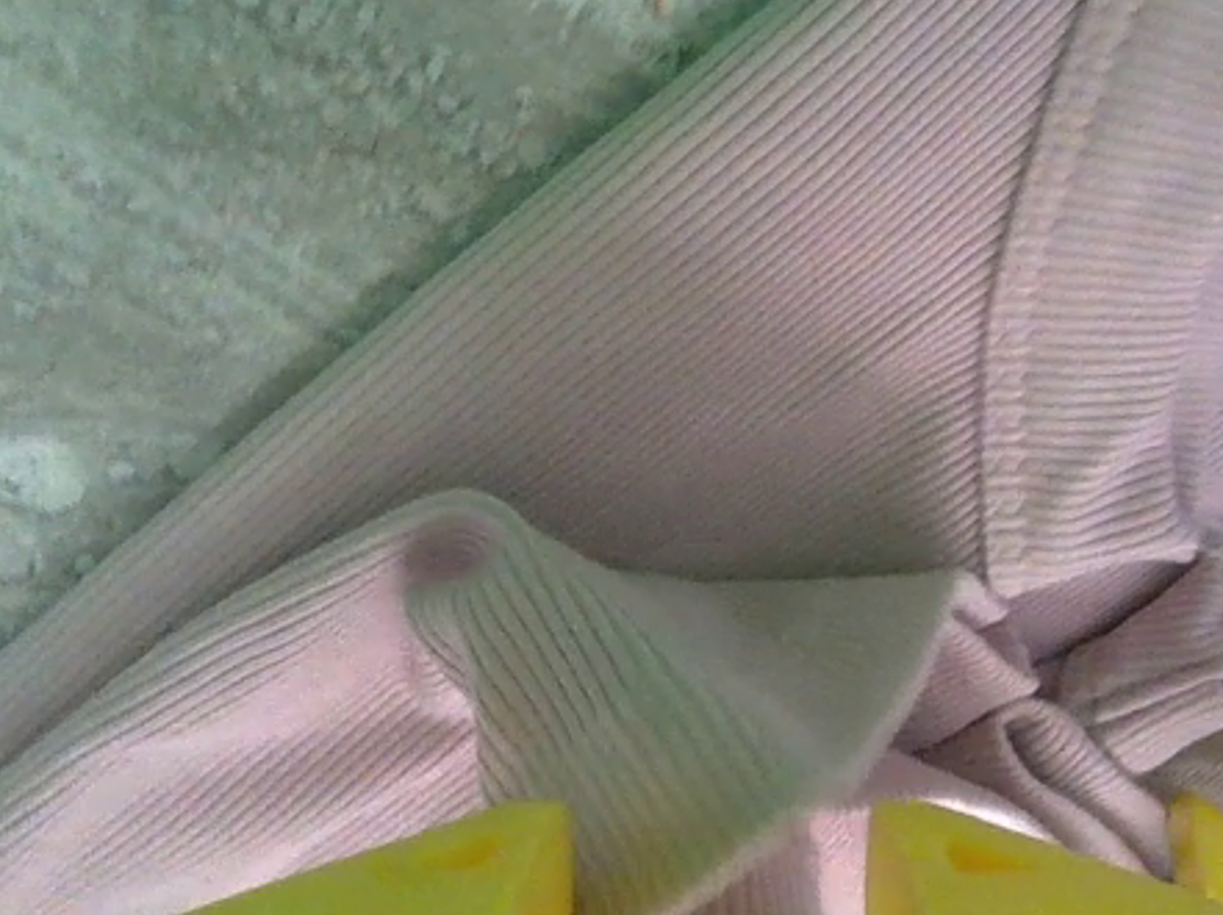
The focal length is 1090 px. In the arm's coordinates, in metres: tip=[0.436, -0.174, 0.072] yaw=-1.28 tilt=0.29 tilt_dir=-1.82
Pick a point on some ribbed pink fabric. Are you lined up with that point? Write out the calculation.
Ribbed pink fabric: pixel (838, 400)
Spot straight below the gripper: (716, 865)
Gap right in the picture ≈ 0.027 m
Gap up in the picture ≈ 0.014 m
Picture right, in the arm's axes = (cos(yaw), sin(yaw)) = (cos(-1.28), sin(-1.28)) = (0.287, -0.958)
Picture up, in the arm's axes = (-sin(yaw), cos(yaw)) = (0.958, 0.287)
Move = gap right × picture right + gap up × picture up = 0.027 × (0.287, -0.958) + 0.014 × (0.958, 0.287) = (0.021, -0.022) m
New position = tip + move = (0.436, -0.174) + (0.021, -0.022) = (0.457, -0.196) m
Length of the move = √(0.021² + (-0.022)²) = 0.030 m
Lined up (within 0.02 m)? 0.030 ≥ 0.02, so no
